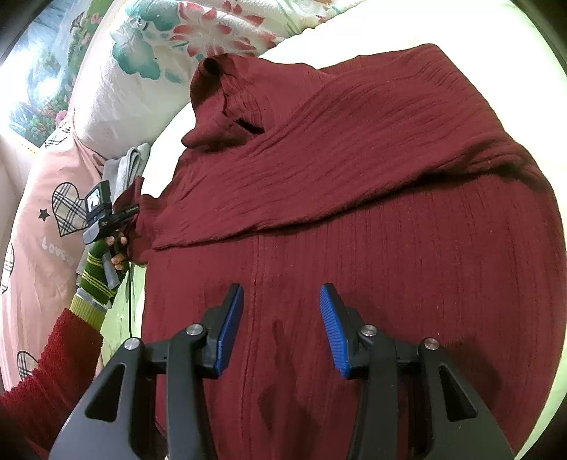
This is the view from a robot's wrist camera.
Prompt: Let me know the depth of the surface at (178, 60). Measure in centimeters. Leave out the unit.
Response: 34.3

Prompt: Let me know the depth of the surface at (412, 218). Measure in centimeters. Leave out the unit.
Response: 11.5

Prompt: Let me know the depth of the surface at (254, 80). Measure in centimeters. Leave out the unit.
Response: 28.7

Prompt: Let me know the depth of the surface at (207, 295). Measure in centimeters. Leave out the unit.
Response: 20.9

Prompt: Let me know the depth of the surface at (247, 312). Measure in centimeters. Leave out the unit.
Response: 17.4

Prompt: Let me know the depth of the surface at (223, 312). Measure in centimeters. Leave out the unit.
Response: 9.1

